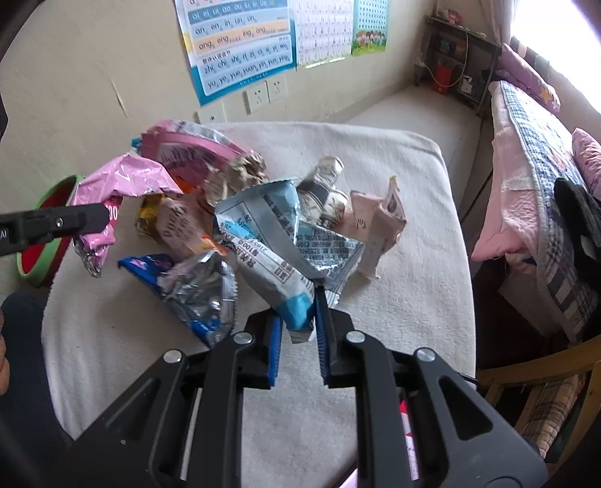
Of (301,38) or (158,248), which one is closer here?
(158,248)

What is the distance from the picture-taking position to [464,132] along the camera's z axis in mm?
1138

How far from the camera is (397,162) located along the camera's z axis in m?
0.279

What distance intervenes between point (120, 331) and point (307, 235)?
0.719 ft

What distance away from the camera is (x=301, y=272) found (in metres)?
0.106

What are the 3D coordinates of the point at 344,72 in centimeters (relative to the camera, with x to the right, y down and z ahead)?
(21.3, -76.8, 87.1)

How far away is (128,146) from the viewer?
42.5 centimetres

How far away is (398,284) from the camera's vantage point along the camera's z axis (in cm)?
19.3

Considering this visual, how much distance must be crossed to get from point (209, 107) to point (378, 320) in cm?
65.4

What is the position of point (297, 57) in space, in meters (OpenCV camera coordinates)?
(-0.005, -0.634, 0.640)

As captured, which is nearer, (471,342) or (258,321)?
(258,321)

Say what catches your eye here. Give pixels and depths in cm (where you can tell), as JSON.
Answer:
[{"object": "blue-and-silver wrapper", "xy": [271, 233], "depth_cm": 10.4}, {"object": "small pink carton", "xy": [376, 225], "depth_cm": 15.9}, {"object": "blue foil wrapper", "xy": [188, 282], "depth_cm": 15.9}, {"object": "wooden chair", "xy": [526, 379]}, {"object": "phone", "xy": [408, 432]}, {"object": "bed", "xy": [533, 158]}]

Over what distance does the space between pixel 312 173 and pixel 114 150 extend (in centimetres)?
51.8

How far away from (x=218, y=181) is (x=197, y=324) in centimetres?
11.6

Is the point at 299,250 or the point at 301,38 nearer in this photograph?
the point at 299,250

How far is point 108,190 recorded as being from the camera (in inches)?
4.68

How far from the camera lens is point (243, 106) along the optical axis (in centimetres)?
63.3

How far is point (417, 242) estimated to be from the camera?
215 mm
